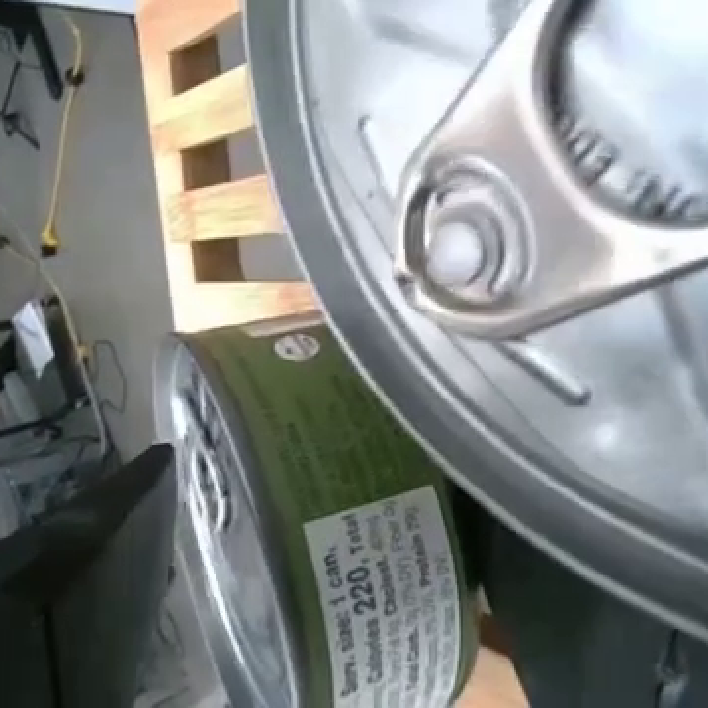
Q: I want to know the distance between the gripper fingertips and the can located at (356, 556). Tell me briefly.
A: Straight-line range from the fingertips to the can located at (356, 556): 1.7 cm.
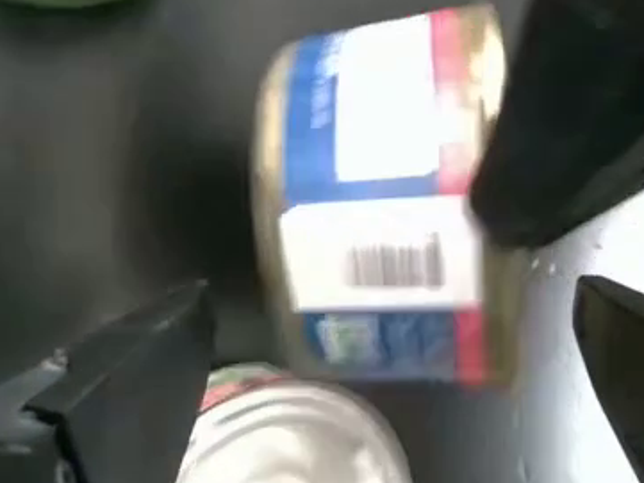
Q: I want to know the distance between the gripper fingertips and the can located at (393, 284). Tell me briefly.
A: Straight-line range from the fingertips to the can located at (393, 284): 1.0 cm.
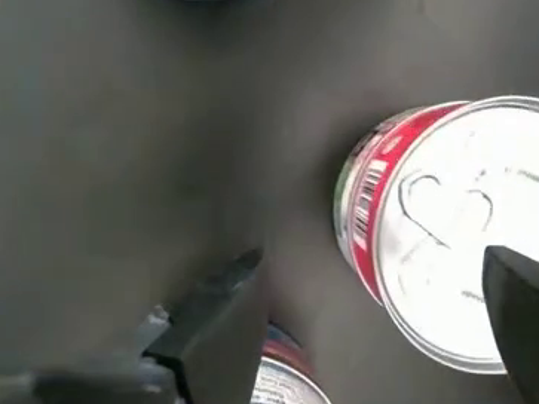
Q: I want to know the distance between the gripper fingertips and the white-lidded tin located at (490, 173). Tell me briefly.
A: Straight-line range from the fingertips to the white-lidded tin located at (490, 173): 6.1 cm.
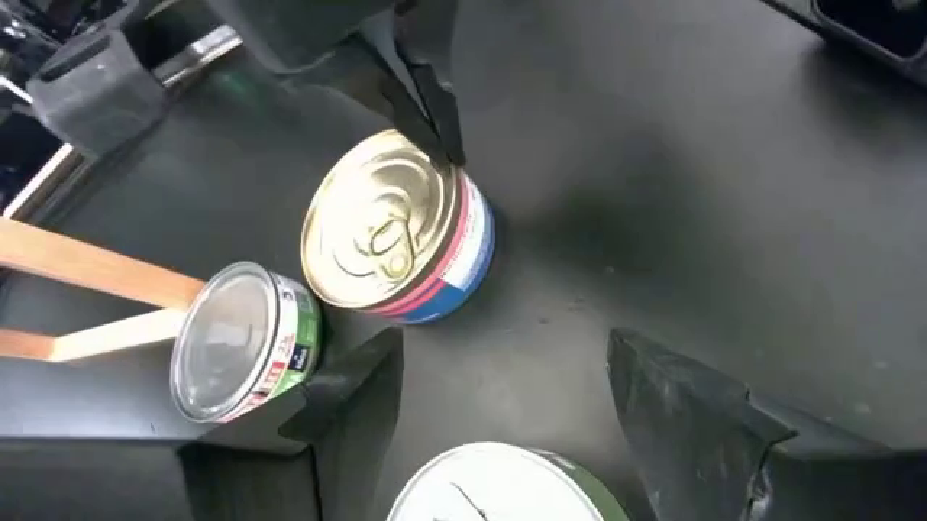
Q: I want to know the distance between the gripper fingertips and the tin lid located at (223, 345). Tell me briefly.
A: Straight-line range from the fingertips to the tin lid located at (223, 345): 19.5 cm.
